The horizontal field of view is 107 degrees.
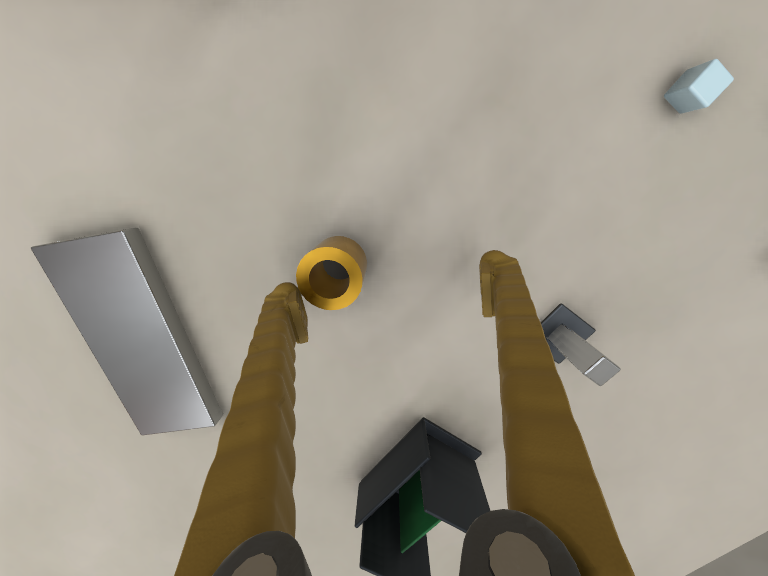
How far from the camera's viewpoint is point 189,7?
0.208 metres

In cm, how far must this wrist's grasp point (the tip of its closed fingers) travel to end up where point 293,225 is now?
10.8

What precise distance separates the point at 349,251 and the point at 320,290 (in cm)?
4.2

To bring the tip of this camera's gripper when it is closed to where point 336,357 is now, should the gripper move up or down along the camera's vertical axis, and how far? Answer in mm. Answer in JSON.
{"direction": "down", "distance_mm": 73}

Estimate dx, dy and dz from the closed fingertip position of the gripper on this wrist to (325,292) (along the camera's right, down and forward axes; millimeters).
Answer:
(-54, 2, 5)

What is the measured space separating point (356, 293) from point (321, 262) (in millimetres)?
59

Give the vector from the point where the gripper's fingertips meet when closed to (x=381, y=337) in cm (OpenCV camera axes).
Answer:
(-0.8, 5.0, 6.3)

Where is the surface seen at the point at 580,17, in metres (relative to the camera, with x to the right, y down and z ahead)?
(0.141, -0.194, 0.206)

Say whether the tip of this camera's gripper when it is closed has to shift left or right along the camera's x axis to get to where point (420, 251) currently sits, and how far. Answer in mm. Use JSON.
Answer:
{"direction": "right", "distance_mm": 29}

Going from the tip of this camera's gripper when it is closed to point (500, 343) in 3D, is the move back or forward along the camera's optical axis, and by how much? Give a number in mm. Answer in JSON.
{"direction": "back", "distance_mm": 114}

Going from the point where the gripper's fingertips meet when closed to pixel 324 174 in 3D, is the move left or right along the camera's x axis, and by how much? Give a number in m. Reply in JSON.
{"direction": "left", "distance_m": 0.056}

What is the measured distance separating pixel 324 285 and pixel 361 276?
0.146ft

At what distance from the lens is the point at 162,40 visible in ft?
0.704

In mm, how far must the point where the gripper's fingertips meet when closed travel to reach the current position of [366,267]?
42

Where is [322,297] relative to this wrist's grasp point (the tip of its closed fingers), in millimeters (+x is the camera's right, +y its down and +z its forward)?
(-54, 6, -5)

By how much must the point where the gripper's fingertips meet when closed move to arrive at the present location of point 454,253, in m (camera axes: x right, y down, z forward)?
(0.060, -0.034, 0.031)

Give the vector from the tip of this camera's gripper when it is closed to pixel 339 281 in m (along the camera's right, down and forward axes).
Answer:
(-0.047, -0.008, 0.036)

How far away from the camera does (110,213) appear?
10.17 inches

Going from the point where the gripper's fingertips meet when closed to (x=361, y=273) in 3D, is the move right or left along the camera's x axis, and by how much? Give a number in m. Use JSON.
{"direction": "left", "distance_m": 0.022}

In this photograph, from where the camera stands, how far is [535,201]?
248 millimetres
